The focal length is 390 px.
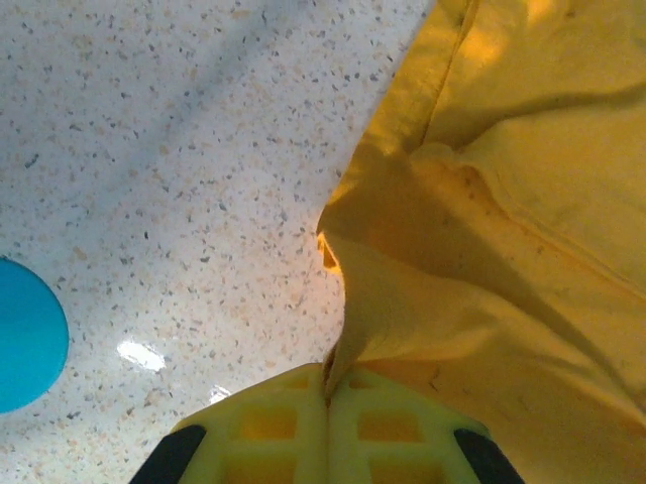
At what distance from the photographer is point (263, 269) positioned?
0.18 meters

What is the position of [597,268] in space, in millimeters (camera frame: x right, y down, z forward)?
(138, 14, 196)

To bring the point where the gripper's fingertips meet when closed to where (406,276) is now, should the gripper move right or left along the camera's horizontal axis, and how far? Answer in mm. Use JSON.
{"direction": "right", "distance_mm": 36}

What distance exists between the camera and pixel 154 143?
0.575 feet

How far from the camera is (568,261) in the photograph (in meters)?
0.20

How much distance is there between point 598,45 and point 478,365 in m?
0.16

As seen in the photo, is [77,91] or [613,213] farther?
[613,213]

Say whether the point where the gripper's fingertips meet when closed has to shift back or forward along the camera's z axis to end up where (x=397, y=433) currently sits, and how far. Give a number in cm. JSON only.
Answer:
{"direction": "back", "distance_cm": 2.2}

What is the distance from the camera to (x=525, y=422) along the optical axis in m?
0.20

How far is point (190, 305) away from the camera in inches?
7.24

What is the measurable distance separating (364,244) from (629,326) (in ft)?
0.48

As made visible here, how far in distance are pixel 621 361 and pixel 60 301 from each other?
0.28 m

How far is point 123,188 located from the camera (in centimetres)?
17.6

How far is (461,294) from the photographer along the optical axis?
18.4 centimetres

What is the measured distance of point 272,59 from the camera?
17.6 centimetres

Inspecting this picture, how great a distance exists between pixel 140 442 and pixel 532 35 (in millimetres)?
269

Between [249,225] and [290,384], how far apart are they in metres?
0.11

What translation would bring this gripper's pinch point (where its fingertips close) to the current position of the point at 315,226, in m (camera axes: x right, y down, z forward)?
(-0.005, -0.041, 0.092)

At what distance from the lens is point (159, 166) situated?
0.579 ft

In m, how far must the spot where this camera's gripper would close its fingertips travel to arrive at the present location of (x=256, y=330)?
0.10

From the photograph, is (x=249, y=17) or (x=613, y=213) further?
(x=613, y=213)

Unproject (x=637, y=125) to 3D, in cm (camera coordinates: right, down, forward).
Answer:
(14.9, -5.5, 18.4)

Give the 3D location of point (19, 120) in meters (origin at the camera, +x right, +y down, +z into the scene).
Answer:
(-0.132, -0.053, 0.169)

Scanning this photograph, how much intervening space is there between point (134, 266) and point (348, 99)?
125mm
